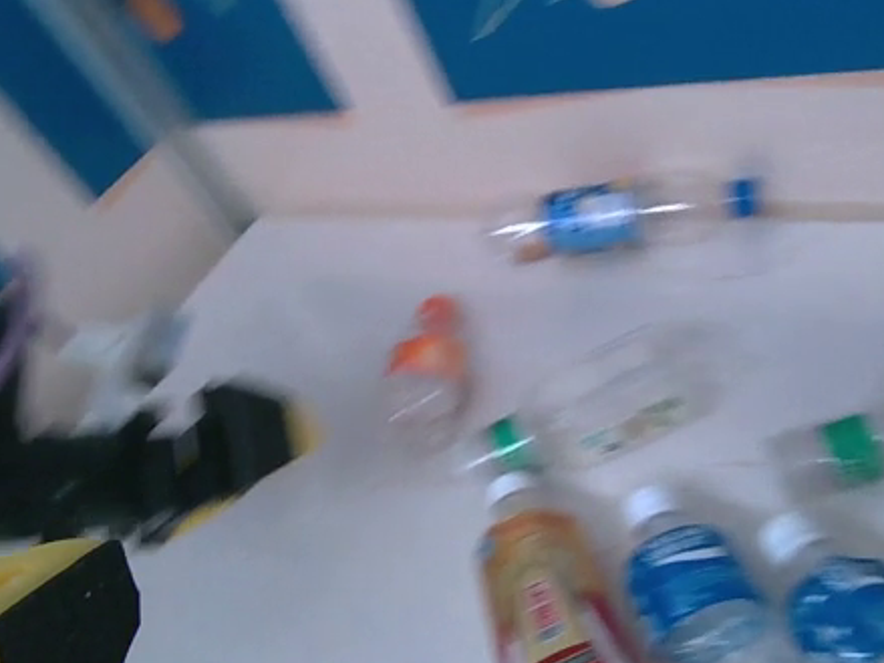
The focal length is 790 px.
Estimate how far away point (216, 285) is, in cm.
89.2
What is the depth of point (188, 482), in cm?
40.8
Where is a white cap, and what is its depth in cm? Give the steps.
Pixel: (647, 500)
Edges: (625, 514), (669, 494)
Apparent span = √((669 − 625)² + (514 − 494)²) = 48 px
Physical span ≈ 2.8 cm
Depth = focal length × physical span ÷ apparent span = 790 × 2.8 ÷ 48 = 46.1 cm
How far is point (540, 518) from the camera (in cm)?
45.0
